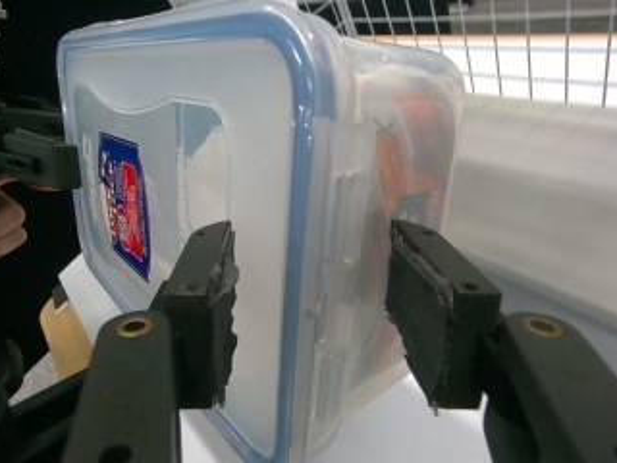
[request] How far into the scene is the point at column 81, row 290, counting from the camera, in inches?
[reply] 18.6 in
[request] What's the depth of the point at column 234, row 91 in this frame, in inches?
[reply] 3.9 in
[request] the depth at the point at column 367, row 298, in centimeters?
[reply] 11.9 cm
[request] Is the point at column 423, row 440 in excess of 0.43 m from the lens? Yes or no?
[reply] no
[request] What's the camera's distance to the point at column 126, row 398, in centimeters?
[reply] 5.1 cm
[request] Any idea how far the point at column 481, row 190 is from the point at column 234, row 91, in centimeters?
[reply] 25.7 cm
